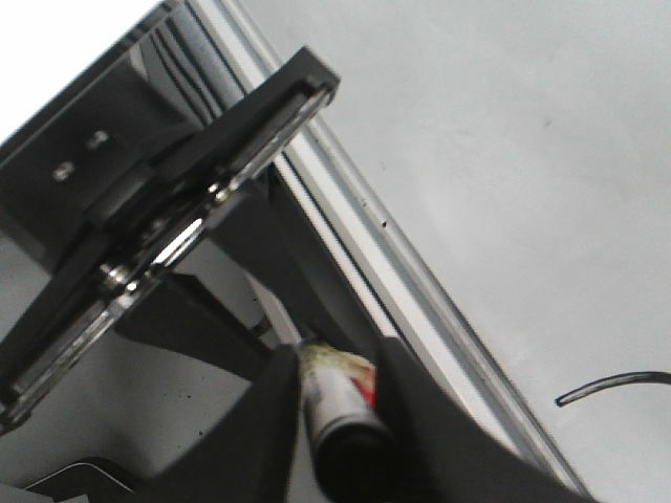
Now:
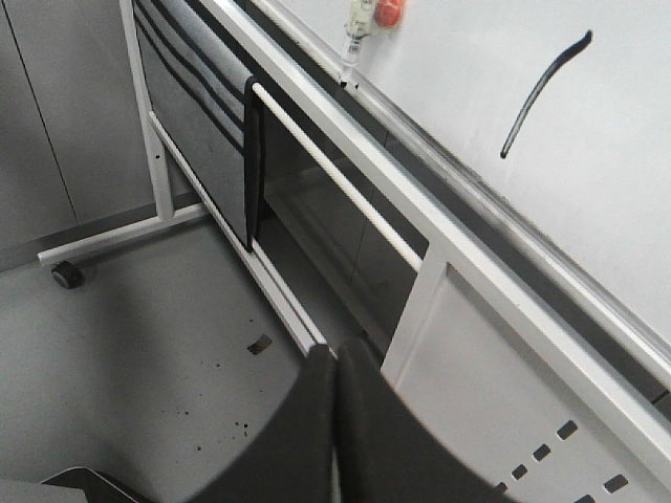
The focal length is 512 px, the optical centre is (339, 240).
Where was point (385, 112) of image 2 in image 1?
[416, 270]
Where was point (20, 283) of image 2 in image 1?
[19, 251]
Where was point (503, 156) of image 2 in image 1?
[559, 404]
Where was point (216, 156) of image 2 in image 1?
hidden
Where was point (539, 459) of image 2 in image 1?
out of view
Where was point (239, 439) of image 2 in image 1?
hidden
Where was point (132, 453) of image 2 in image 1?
[135, 436]
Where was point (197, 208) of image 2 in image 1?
hidden
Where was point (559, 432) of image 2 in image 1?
out of view
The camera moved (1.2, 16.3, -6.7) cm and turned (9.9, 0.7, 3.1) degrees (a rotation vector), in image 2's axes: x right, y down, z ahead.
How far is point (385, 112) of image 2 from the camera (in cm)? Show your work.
Same point in image 1: (416, 270)
Lens distortion: small
Corrected for the turn = (416, 270) rotated by (-9.9, -0.7, -3.1) degrees = (415, 356)
Disparity in y = 356 - 112 = 244 px
Pixels from centre = 356 - 240 = 116 px
Depth = (focal length * move down - pixels from centre * move ahead) / disparity = (512 * 16.3 - 116 * (-6.7)) / 244 = (8345.6 - (-777.2)) / 244 = 9122.8 / 244 = 37.4 cm
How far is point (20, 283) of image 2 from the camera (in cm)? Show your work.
Same point in image 1: (19, 251)
Lens distortion: small
Corrected for the turn = (19, 251) rotated by (-9.9, -0.7, -3.1) degrees = (7, 359)
Disparity in y = 359 - 283 = 76 px
Pixels from centre = 359 - 240 = 119 px
Depth = (focal length * move down - pixels from centre * move ahead) / disparity = (512 * 16.3 - 119 * (-6.7)) / 76 = (8345.6 - (-797.3)) / 76 = 9142.9 / 76 = 120.3 cm
